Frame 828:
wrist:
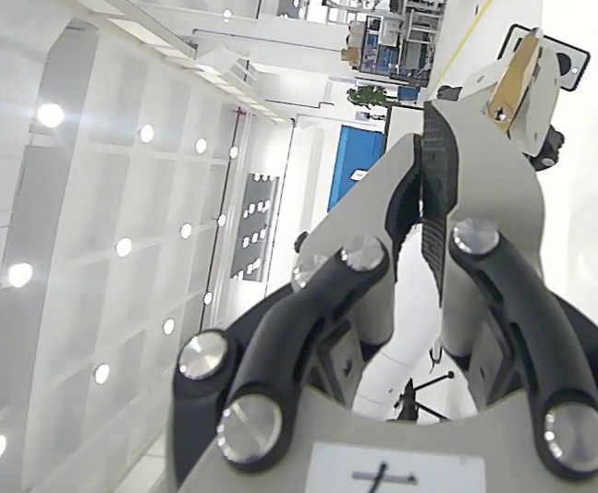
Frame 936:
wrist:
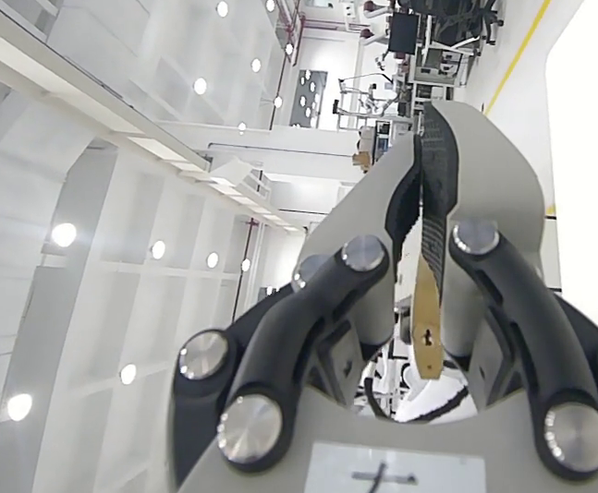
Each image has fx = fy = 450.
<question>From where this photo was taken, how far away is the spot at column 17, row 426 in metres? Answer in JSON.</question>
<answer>{"result_m": 4.04}</answer>
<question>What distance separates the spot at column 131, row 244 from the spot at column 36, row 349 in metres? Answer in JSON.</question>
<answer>{"result_m": 1.16}</answer>
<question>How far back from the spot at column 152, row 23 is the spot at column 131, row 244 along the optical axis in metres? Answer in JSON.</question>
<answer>{"result_m": 0.88}</answer>
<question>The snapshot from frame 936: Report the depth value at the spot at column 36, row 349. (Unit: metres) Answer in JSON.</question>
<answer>{"result_m": 4.04}</answer>
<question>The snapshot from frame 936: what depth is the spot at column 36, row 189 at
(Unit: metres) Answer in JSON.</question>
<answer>{"result_m": 3.59}</answer>
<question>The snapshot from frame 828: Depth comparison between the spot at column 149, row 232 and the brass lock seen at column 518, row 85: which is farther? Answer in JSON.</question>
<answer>{"result": "spot at column 149, row 232"}</answer>
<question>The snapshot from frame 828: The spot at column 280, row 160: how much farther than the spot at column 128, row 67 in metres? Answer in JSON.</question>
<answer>{"result_m": 2.20}</answer>
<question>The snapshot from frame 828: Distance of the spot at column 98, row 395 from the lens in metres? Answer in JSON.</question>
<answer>{"result_m": 5.37}</answer>
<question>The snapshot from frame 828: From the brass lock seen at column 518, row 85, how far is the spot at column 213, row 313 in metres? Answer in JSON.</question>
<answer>{"result_m": 6.99}</answer>
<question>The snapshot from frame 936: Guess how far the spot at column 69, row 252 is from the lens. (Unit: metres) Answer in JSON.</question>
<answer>{"result_m": 4.12}</answer>
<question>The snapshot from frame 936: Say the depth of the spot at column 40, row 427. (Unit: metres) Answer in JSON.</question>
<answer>{"result_m": 4.05}</answer>
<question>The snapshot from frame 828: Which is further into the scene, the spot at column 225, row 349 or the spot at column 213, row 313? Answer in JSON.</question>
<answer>{"result": "spot at column 213, row 313"}</answer>
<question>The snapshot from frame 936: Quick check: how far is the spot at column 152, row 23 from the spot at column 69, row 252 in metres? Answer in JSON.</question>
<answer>{"result_m": 2.06}</answer>
